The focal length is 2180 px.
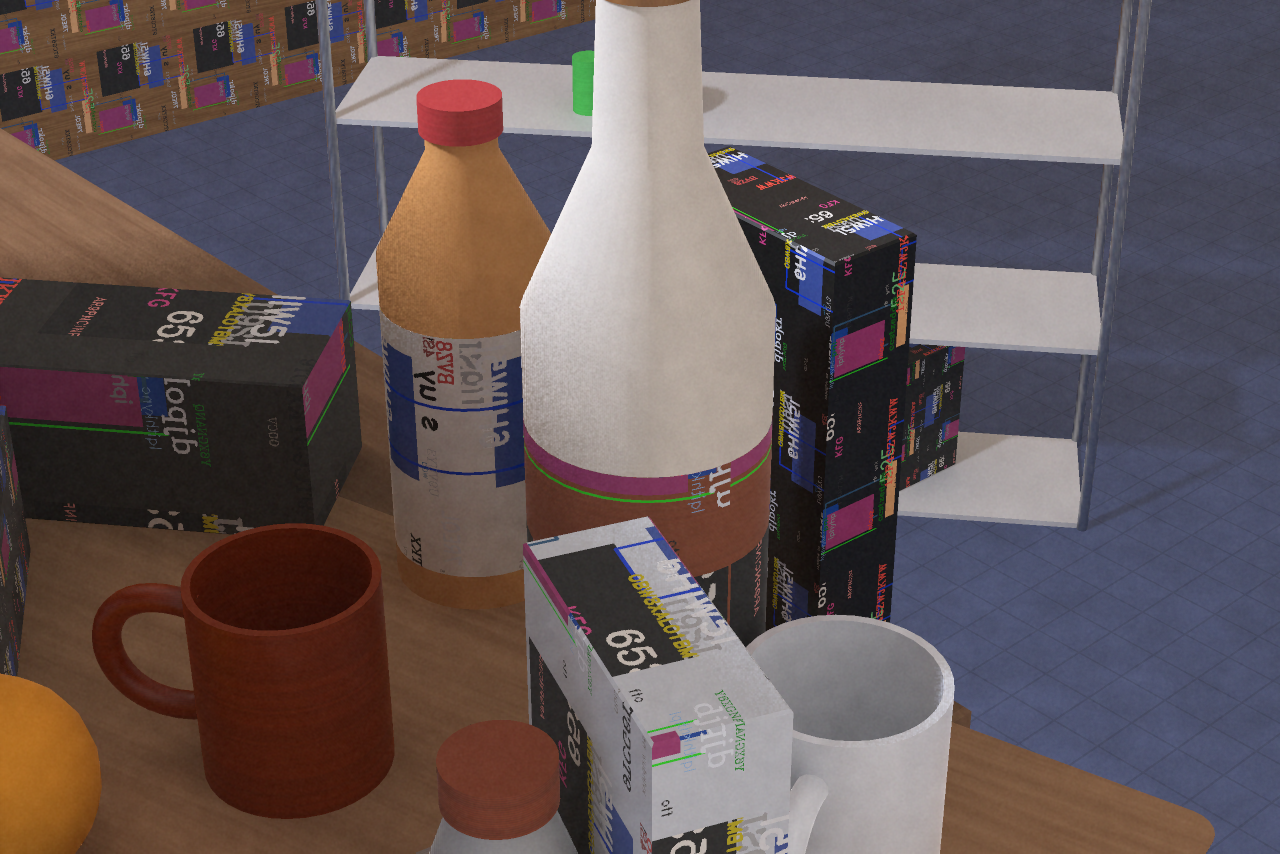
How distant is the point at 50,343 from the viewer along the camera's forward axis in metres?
0.868

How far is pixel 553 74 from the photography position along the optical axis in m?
2.351

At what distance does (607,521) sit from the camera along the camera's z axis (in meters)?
0.642

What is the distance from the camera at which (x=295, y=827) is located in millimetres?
726

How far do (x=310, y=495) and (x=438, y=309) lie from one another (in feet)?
0.427

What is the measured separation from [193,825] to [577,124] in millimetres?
1570

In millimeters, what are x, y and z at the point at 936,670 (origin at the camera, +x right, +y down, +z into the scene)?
(90, 74, 662)

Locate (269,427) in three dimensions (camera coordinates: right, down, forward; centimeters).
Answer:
(-14.4, 0.0, 85.0)

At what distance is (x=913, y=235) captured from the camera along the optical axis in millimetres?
687

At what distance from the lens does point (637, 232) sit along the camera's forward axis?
609 mm

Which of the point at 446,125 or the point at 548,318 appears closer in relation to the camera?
the point at 548,318

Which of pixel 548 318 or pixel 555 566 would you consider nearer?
pixel 555 566

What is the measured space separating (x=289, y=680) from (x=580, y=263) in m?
0.181

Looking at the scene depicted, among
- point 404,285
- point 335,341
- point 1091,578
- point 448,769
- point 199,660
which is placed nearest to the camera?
point 448,769

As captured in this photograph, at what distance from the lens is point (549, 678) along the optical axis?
57.5 cm

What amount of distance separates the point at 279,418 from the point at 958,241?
7.336 ft

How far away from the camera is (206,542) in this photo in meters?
0.875
